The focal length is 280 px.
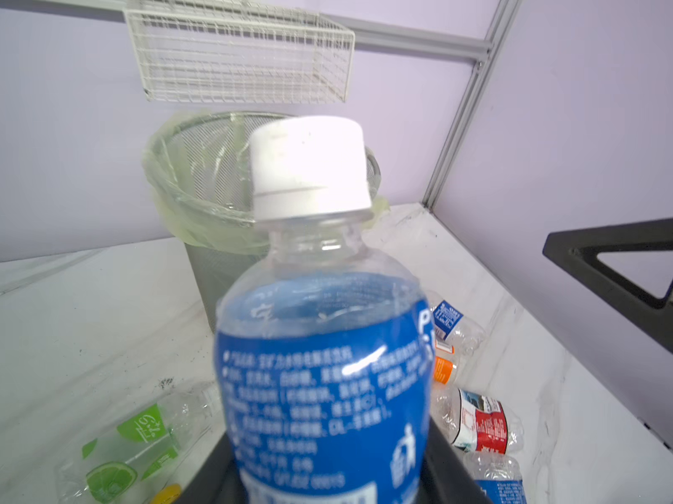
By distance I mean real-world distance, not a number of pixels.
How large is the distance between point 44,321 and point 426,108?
84.9 cm

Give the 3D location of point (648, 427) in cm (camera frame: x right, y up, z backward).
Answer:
(56.4, -29.6, -52.1)

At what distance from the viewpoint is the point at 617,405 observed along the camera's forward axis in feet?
1.640

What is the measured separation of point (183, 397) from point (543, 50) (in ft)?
2.865

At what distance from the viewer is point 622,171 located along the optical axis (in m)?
0.501

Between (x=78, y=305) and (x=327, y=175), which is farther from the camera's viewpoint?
(x=78, y=305)

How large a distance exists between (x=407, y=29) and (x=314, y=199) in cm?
64.8

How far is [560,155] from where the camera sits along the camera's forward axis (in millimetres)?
580

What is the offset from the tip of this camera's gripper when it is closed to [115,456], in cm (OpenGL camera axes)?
(-22.7, -14.9, -20.0)

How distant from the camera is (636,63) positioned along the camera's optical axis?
1.515 ft

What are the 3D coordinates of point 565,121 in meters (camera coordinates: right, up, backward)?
(0.455, 0.243, -0.562)

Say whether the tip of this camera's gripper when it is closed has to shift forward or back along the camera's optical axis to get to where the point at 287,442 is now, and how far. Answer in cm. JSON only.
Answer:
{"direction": "back", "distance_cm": 4.2}

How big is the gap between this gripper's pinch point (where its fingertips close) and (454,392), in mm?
399

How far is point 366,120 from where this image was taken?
65.6 cm

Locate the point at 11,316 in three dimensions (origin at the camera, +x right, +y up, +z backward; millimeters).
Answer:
(-505, -93, -438)

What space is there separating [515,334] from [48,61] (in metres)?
0.883

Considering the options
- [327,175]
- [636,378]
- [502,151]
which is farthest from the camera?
[502,151]

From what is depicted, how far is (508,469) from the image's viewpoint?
33.5cm

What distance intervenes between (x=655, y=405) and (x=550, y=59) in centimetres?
63.7

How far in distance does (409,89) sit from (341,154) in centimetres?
68.9

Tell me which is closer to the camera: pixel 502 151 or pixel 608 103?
pixel 608 103

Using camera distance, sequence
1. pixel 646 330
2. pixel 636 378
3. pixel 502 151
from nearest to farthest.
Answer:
pixel 646 330 → pixel 636 378 → pixel 502 151

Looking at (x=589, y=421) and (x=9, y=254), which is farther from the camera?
(x=9, y=254)

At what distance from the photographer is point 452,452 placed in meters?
0.061

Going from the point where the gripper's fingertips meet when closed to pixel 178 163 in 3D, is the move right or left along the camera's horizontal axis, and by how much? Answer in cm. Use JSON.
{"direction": "left", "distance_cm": 18.9}

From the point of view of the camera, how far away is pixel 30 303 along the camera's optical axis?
0.456 m

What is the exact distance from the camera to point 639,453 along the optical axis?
449 millimetres
